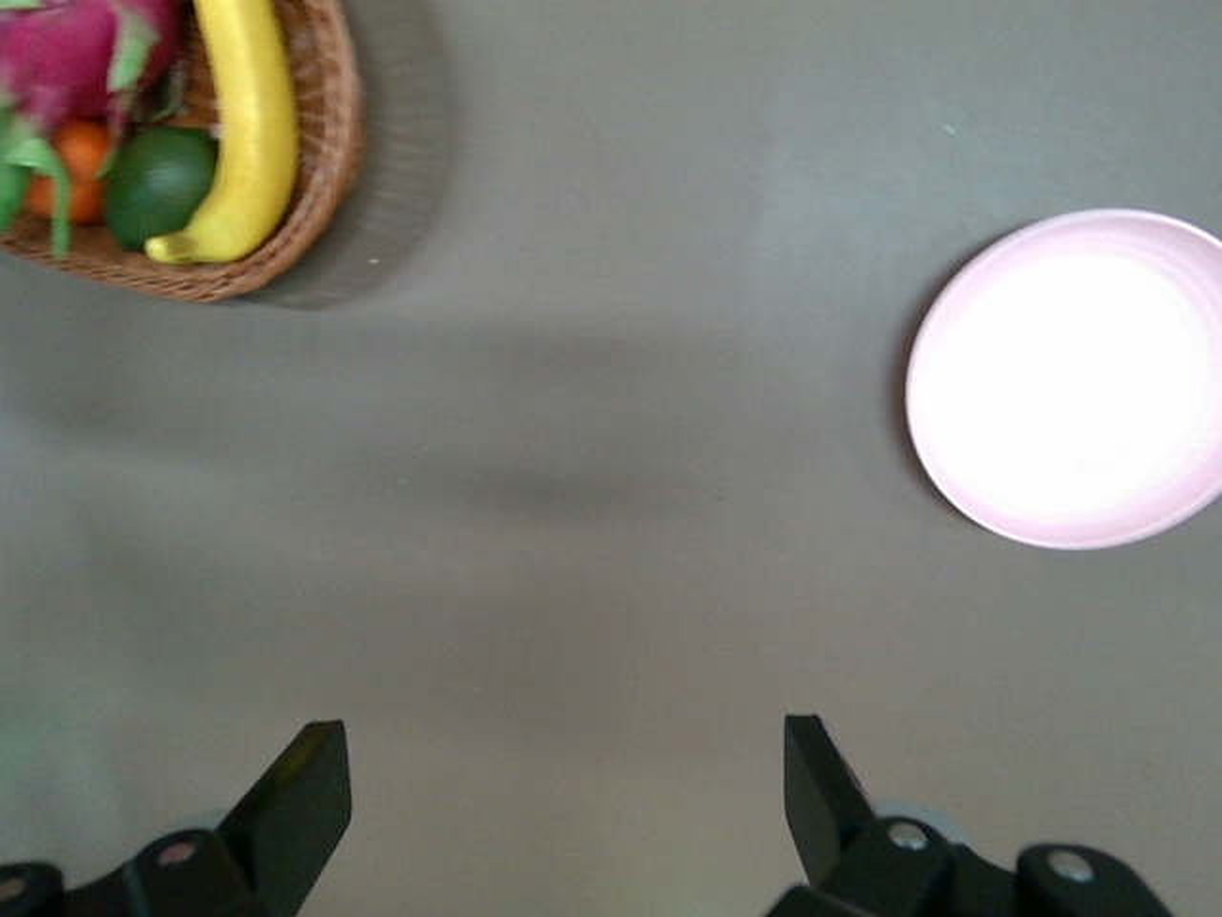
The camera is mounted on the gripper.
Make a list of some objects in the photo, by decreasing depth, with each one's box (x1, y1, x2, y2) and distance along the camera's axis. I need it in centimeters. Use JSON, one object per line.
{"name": "yellow banana", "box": [145, 0, 300, 264], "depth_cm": 44.5}
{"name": "orange fruit", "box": [25, 118, 113, 225], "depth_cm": 44.4}
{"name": "pink plate", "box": [907, 210, 1222, 548], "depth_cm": 43.9}
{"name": "brown wicker basket", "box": [0, 0, 363, 302], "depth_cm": 41.1}

